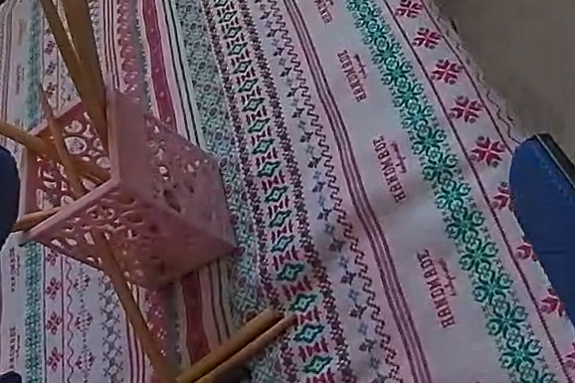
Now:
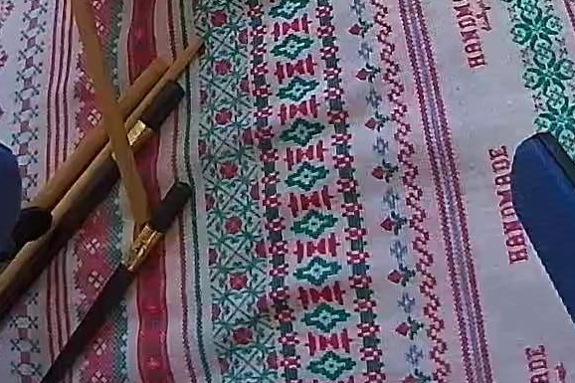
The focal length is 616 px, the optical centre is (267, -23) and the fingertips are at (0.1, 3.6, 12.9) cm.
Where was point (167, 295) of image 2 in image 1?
out of view
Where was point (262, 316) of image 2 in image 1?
out of view
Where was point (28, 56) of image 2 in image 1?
[110, 357]
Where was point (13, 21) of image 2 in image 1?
[94, 329]
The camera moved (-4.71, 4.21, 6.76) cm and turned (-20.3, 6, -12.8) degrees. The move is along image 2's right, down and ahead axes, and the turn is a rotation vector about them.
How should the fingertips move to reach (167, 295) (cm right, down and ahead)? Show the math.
Same point in image 1: out of view, so can't triangulate
Depth ≈ 20.8 cm
Right of the camera ≈ -3.8 cm
Down from the camera ≈ 12.0 cm
From the fingertips = (right, down, depth) − fingertips = (-3.8, 12.0, 20.8) − (0.1, 3.6, 12.9) = (-3.9, 8.4, 7.9) cm
If I closed now, would that point be between the fingertips? no
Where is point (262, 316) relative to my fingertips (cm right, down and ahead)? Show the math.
Same point in image 1: out of view, so can't triangulate
Depth ≈ 19.3 cm
Right of the camera ≈ -0.2 cm
Down from the camera ≈ 12.0 cm
From the fingertips = (right, down, depth) − fingertips = (-0.2, 12.0, 19.3) − (0.1, 3.6, 12.9) = (-0.3, 8.4, 6.4) cm
If I closed now, would that point be between the fingertips? no
